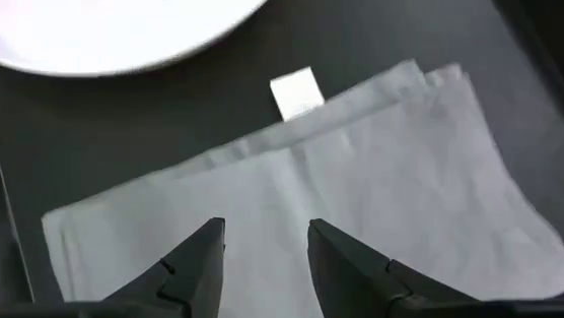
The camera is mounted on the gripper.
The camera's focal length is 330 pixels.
State the lateral offset of the grey napkin @ (400, 176) with respect to the gripper tips. Report lengths in centimeters. Tell me briefly.
=> About 7.5 centimeters right.
State the lateral offset of the plate @ (62, 38) with respect to the gripper tips. Report lengths in centimeters. Tell me briefly.
=> About 12.0 centimeters left.
how much further forward from fingertips to the plate @ (62, 38)
Report lengths in centimeters. Tell me briefly.
=> Something like 12.0 centimeters.
Measured only along the gripper's pointing direction, how far away from the fingertips is the grey napkin @ (400, 176), in centimeters? Answer in a sentence.
=> I'd say 7.4 centimeters.
